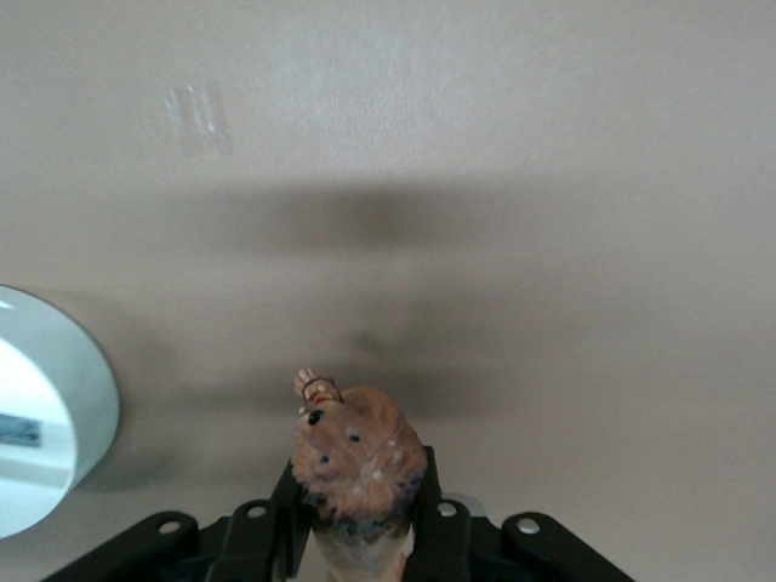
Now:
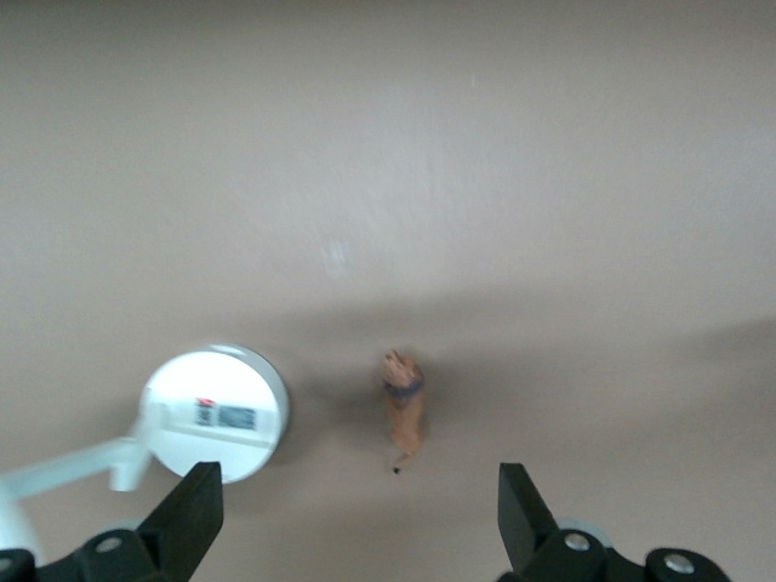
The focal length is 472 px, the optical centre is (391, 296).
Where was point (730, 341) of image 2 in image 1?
out of view
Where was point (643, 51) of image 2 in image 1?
out of view
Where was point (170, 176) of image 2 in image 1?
out of view
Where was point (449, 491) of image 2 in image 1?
hidden
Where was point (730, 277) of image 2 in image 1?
out of view
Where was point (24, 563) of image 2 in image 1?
on the gripper
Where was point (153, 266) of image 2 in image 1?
out of view
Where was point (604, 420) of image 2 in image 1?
[667, 460]
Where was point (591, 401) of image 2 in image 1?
[651, 431]
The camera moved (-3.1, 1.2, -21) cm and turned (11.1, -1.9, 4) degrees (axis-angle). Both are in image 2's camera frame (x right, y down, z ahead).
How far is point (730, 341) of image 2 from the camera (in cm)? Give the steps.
In image 1: out of view, so can't triangulate
Estimated depth: about 43.7 cm
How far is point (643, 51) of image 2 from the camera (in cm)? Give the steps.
In image 1: out of view, so can't triangulate
Estimated depth: about 40.5 cm
